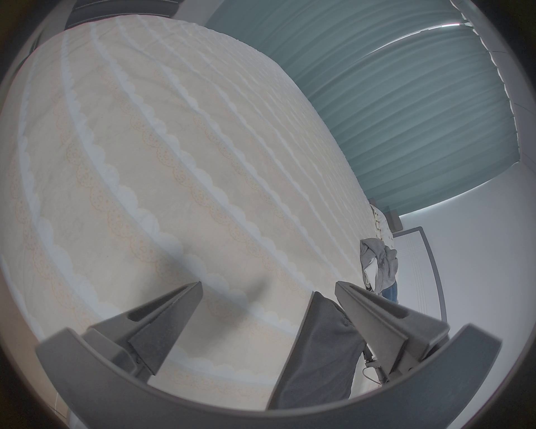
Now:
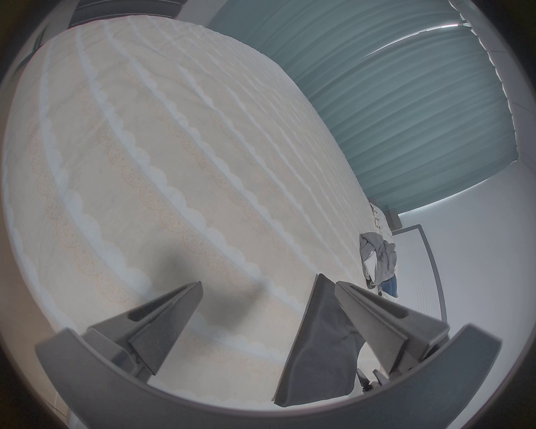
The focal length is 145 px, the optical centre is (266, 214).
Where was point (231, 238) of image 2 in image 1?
[213, 264]
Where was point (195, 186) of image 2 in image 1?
[170, 205]
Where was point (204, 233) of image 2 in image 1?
[181, 261]
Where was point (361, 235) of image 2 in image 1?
[361, 242]
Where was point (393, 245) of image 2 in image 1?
[394, 251]
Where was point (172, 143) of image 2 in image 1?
[146, 156]
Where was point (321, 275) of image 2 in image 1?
[317, 293]
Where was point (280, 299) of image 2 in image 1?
[270, 325]
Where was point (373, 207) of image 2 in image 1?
[374, 209]
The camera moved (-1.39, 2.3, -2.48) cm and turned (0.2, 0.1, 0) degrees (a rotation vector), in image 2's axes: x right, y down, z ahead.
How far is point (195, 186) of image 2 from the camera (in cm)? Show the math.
Match in image 1: (170, 205)
Lens distortion: too large to triangulate
Depth ≈ 14.7 cm
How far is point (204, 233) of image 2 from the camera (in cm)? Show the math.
Match in image 1: (181, 261)
Lens distortion: too large to triangulate
Depth ≈ 14.0 cm
